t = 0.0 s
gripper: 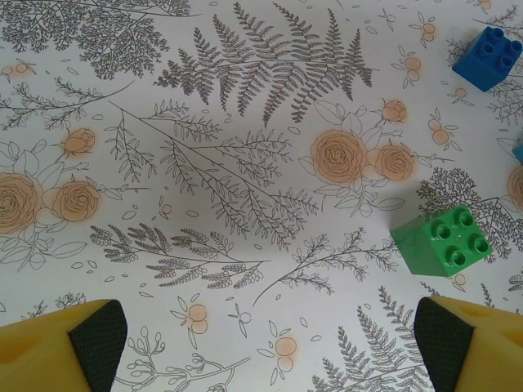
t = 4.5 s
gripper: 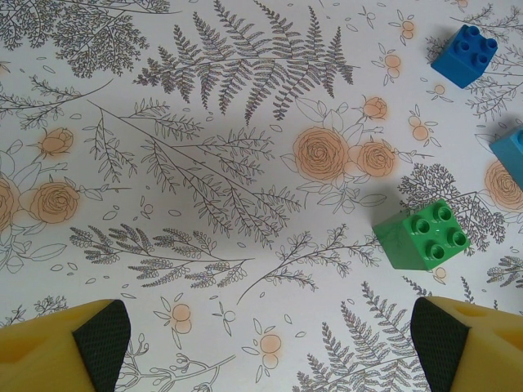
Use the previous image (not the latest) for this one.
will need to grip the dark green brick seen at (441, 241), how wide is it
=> To fit around the dark green brick seen at (441, 241), the fingers should spread 3.2 cm.
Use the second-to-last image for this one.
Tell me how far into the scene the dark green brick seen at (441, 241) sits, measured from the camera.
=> Judging by eye, the dark green brick seen at (441, 241) is 17.7 cm from the camera.
